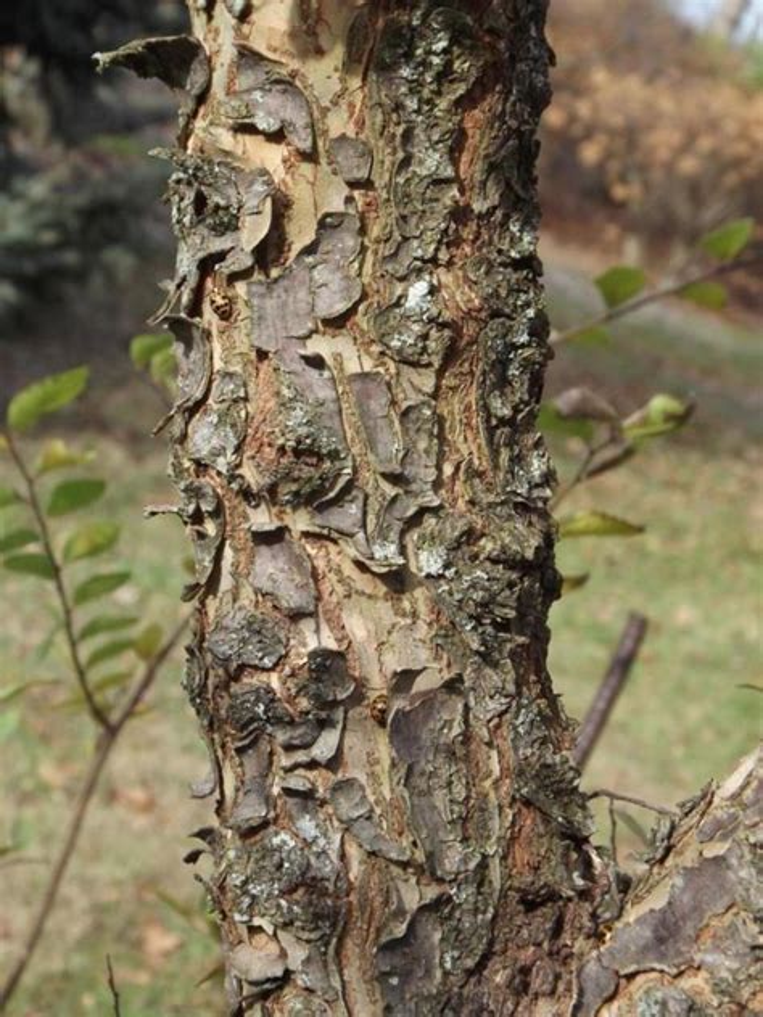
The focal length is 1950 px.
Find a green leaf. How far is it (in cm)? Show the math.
Position in the image: (596, 527)
Endpoints: (559, 525), (643, 528)
Size in pixels = √((643 - 559)² + (528 - 525)²) = 84 px
Actual size ≈ 2.5 cm
Depth = focal length · actual size / size in pixels = 1950 · 2.5 / 84 = 58.0 cm
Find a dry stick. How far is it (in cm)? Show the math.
Position in the image: (610, 687)
Endpoints: (578, 768), (643, 615)
Size in pixels = √((643 - 578)² + (768 - 615)²) = 166 px
Actual size ≈ 5.0 cm
Depth = focal length · actual size / size in pixels = 1950 · 5.0 / 166 = 58.7 cm
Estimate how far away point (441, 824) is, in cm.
42.7
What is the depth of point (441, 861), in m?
0.426
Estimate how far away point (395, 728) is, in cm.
42.9
